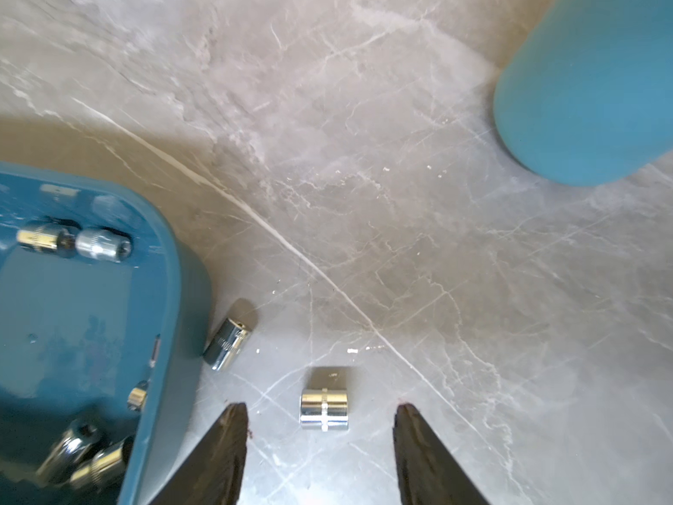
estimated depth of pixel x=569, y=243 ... 20.1 centimeters
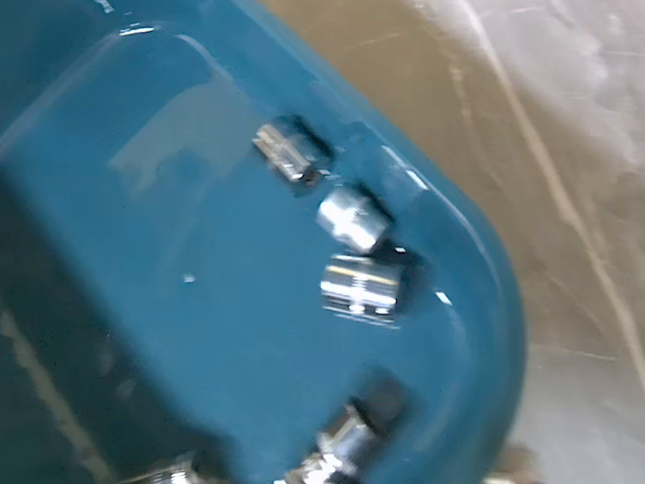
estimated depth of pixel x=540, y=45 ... 23.1 centimeters
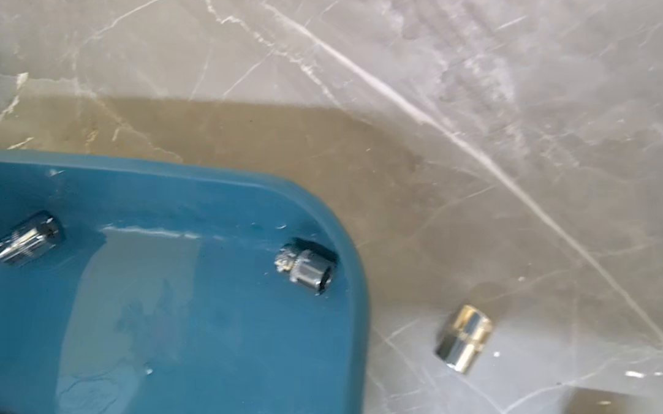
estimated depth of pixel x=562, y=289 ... 18.2 centimeters
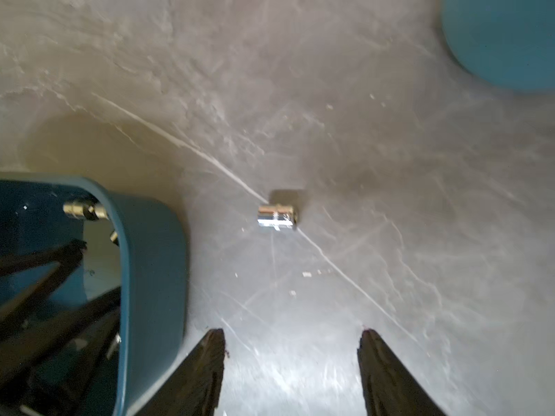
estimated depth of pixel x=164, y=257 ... 17.1 centimeters
